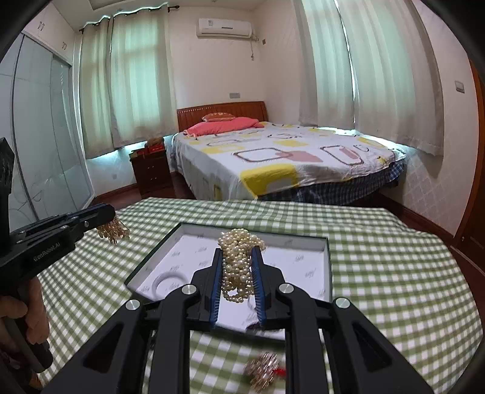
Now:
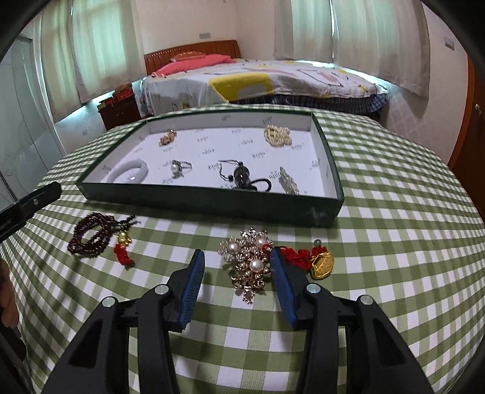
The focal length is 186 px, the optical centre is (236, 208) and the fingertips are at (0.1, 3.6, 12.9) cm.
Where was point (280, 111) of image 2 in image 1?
[300, 234]
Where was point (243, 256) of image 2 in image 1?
[258, 372]
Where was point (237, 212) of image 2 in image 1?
[258, 337]
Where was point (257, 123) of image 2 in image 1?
[280, 244]
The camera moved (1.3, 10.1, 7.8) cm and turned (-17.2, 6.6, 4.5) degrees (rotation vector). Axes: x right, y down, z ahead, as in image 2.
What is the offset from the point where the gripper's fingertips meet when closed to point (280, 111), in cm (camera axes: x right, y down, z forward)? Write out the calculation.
In image 1: (300, 234)
Lens distortion: too large to triangulate
Depth by eye ≈ 27.0 cm
Right of the camera ≈ 7.3 cm
Down from the camera ≈ -16.0 cm
From the fingertips = (right, down, depth) - fingertips = (7.3, -16.0, 27.0) - (0.1, 3.6, 12.9) = (7.2, -19.6, 14.1) cm
If I closed now, would that point be between the fingertips? no
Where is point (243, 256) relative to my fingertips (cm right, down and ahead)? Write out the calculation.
In image 1: (258, 372)
Lens distortion: too large to triangulate
Depth by eye ≈ 12.6 cm
Right of the camera ≈ 0.5 cm
Down from the camera ≈ 3.4 cm
From the fingertips = (right, down, depth) - fingertips = (0.5, 3.4, 12.6) - (0.1, 3.6, 12.9) = (0.4, -0.2, -0.3) cm
If I closed now, would that point be between the fingertips? yes
